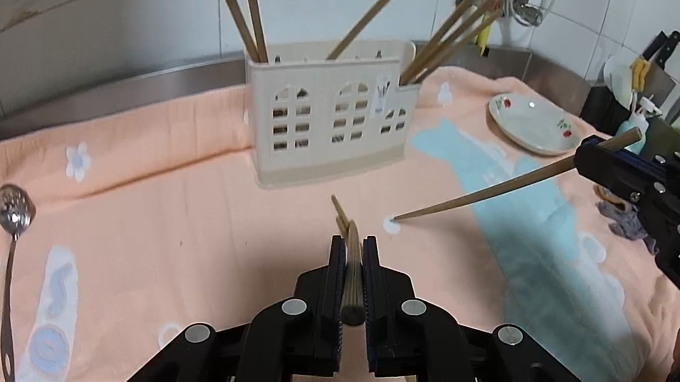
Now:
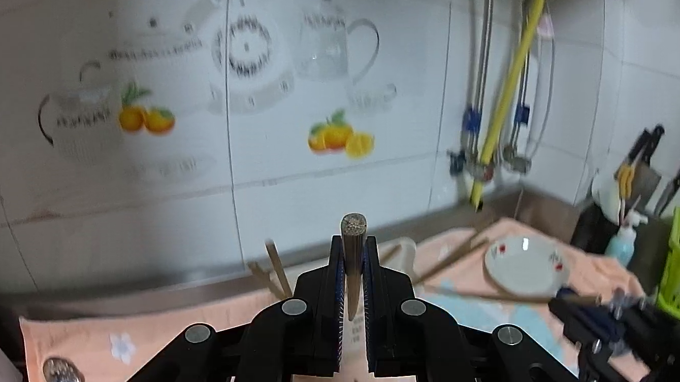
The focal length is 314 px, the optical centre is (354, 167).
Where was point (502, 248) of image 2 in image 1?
[507, 102]
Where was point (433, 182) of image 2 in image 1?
[437, 6]
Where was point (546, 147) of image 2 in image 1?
[557, 16]
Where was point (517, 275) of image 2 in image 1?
[523, 128]
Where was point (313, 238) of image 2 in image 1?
[303, 36]
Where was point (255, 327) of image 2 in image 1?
on the gripper
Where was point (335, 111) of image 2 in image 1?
out of view
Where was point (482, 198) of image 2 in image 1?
[489, 45]
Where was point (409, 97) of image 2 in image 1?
out of view
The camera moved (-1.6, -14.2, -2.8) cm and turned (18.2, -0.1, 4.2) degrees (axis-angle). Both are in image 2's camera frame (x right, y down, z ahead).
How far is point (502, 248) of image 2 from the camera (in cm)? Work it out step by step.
In image 1: (507, 102)
Lens distortion: too large to triangulate
Depth by eye: about 59.6 cm
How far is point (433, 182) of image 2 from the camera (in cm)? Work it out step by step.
In image 1: (437, 6)
Lens distortion: too large to triangulate
Depth by eye: about 53.9 cm
